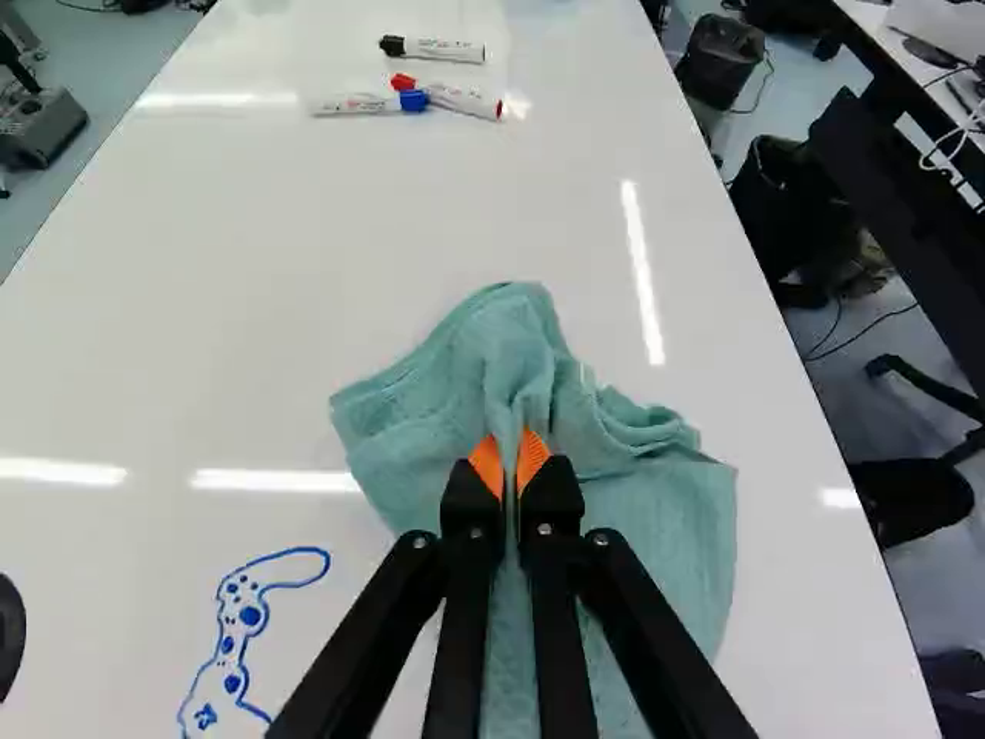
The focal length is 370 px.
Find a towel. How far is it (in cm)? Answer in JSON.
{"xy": [661, 516], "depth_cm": 19.7}
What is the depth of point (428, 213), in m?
0.31
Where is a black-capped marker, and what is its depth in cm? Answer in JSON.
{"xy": [445, 53], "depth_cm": 41.7}
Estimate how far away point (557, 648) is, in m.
0.09
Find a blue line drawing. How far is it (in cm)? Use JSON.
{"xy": [243, 625], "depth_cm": 17.9}
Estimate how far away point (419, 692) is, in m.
0.17
